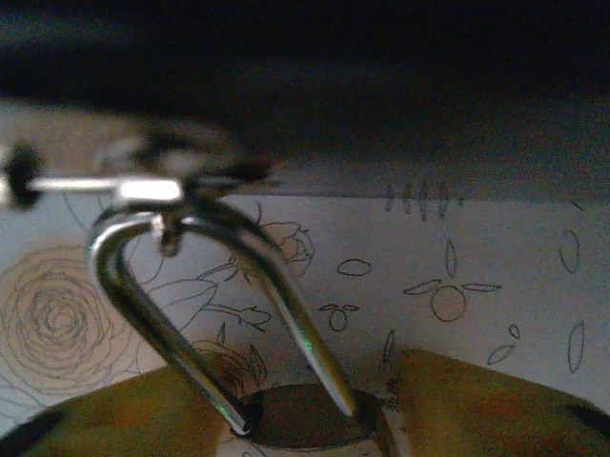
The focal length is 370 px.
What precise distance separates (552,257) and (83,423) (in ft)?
0.350

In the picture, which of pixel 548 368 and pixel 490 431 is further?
pixel 548 368

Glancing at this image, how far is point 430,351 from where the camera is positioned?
3.68 inches

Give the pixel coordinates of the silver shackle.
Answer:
[287,305]

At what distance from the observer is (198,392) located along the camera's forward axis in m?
0.072

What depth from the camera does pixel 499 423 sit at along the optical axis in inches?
2.37

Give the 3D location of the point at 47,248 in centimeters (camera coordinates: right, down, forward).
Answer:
(-6.7, 0.5, 9.5)

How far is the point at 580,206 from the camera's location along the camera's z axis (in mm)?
92

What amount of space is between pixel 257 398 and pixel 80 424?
39 millimetres

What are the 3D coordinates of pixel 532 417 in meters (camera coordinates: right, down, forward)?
(0.037, 0.031, 0.061)

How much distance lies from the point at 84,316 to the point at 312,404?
62mm

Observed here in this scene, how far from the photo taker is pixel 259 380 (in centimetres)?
9.6

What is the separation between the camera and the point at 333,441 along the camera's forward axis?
3.05 inches

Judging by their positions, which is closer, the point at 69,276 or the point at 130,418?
the point at 130,418

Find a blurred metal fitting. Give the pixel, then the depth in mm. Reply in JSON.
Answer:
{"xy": [143, 190], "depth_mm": 53}

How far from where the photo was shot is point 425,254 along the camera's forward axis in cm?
8.9

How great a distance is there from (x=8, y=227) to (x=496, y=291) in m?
0.125

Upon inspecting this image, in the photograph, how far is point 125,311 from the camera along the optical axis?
0.195 ft
